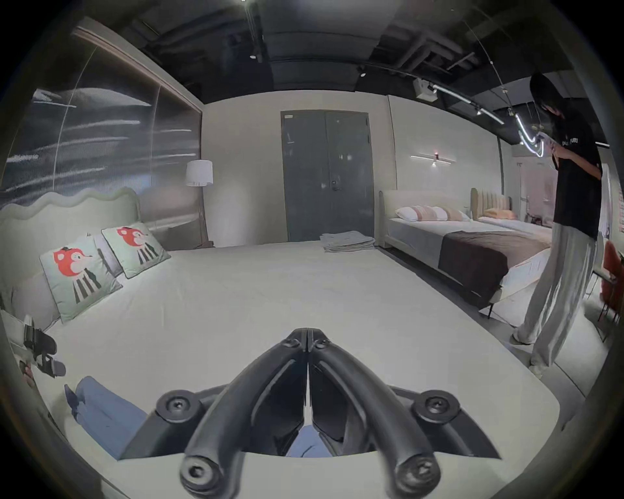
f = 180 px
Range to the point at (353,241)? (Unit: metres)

1.07 m

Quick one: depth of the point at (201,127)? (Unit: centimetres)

233 cm

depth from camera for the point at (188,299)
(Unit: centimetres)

55 cm

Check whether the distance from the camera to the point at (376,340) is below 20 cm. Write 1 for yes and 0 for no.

0

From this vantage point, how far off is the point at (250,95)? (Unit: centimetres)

226 cm

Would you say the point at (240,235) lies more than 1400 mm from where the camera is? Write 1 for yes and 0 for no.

1

